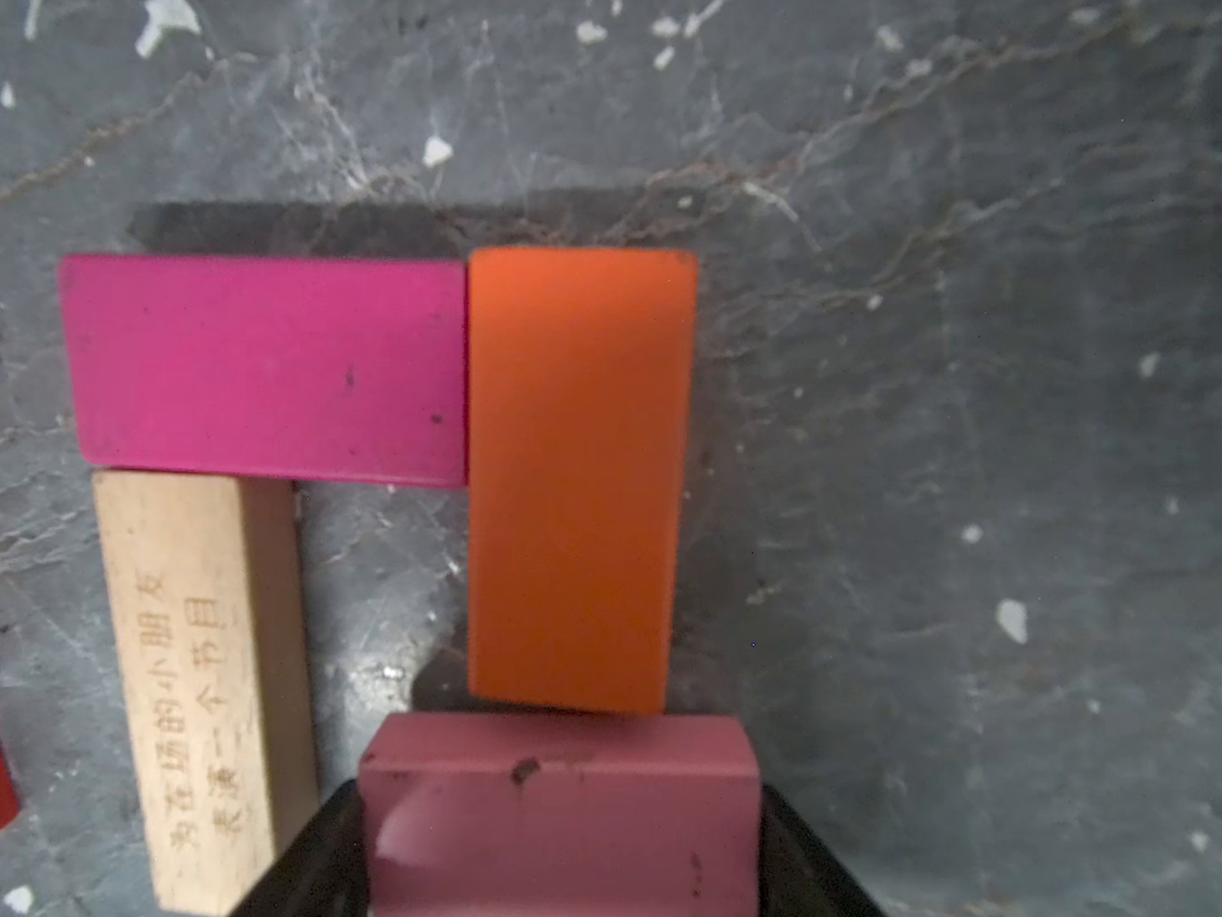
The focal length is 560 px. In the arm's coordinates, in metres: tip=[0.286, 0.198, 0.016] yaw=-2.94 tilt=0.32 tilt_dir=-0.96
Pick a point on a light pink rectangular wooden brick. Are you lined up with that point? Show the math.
Light pink rectangular wooden brick: at (561, 840)
Where the gripper would land: (569, 808)
Offset right in the image ≈ 0.001 m
Offset up in the image ≈ 0.004 m
Image right, in the arm's axes = (cos(yaw), sin(yaw)) = (cos(-2.94), sin(-2.94)) = (-0.980, -0.200)
Image up, in the arm's axes = (-sin(yaw), cos(yaw)) = (0.200, -0.980)
Move = offset right * image right + offset up * image up = 0.001 * (-0.980, -0.200) + 0.004 * (0.200, -0.980) = (0.000, -0.004) m
New position = tip + move = (0.286, 0.198) + (0.000, -0.004) = (0.286, 0.194) m
Distance to move = sqrt(0.000^2 + (-0.004)^2) = 0.004 m
Lined up (within 0.02 m)? 0.004 < 0.02, so yes
